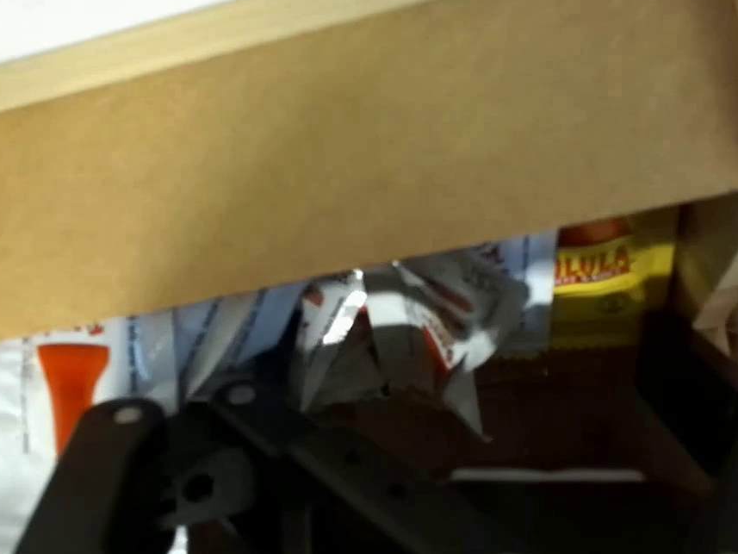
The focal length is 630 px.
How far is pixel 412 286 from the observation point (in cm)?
13.5

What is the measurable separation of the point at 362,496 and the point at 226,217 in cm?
5.8

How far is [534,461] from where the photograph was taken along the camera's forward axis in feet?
0.810

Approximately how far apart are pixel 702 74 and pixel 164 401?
11.4 cm

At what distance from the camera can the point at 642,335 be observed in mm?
162

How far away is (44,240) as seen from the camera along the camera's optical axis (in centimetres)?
12.0

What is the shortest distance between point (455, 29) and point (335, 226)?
41mm

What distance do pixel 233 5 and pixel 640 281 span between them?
109mm

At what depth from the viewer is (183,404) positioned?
122mm

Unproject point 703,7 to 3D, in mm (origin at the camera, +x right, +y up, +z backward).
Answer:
(56, 46, -108)

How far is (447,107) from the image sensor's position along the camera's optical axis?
4.47 inches

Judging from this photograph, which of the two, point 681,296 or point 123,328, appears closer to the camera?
point 123,328

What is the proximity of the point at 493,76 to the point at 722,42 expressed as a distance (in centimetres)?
3.8

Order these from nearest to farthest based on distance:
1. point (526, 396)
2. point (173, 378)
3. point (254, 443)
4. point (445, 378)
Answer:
1. point (254, 443)
2. point (173, 378)
3. point (445, 378)
4. point (526, 396)

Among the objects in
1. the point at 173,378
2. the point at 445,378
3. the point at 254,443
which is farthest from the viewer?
the point at 445,378

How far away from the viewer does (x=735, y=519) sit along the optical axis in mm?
78

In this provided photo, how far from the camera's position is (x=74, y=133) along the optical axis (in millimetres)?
119

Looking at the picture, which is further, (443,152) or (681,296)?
(681,296)

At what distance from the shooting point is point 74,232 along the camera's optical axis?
120 millimetres

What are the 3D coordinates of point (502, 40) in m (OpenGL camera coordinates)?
(0.024, 0.042, -0.112)

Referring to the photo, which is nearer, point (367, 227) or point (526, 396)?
point (367, 227)

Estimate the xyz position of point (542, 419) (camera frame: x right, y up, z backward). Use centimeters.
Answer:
(6.6, -5.4, -24.5)

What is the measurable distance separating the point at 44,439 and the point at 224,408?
0.142 feet
